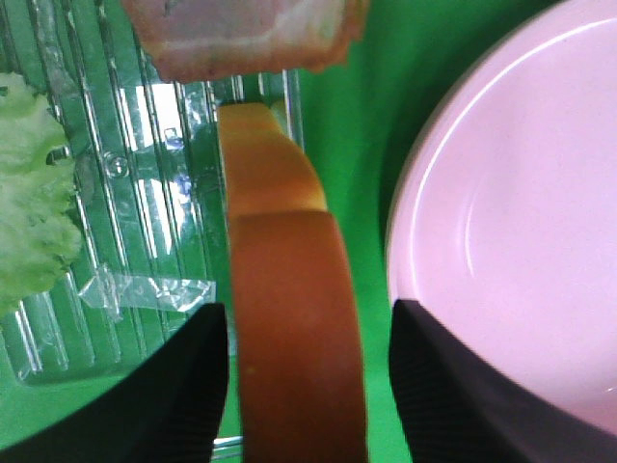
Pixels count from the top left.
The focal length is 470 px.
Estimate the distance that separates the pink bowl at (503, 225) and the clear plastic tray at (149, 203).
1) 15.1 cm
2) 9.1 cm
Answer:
1
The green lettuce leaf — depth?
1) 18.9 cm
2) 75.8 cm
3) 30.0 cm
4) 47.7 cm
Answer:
1
